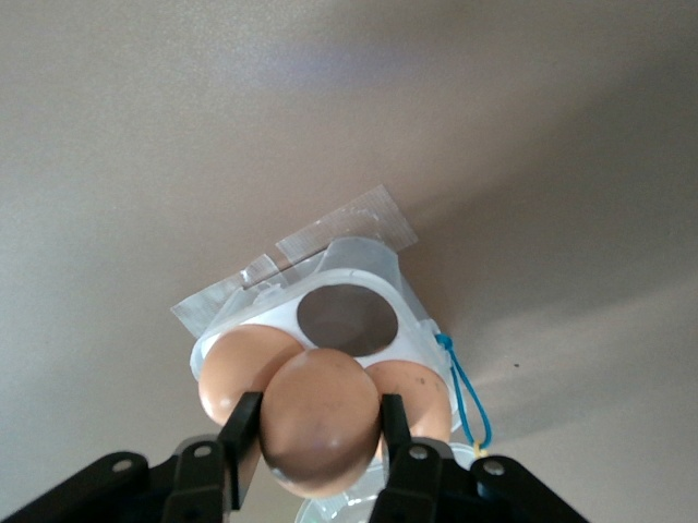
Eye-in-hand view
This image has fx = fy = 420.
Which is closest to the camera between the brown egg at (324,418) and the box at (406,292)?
the brown egg
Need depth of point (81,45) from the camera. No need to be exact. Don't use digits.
sixteen centimetres
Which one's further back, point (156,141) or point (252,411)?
point (156,141)
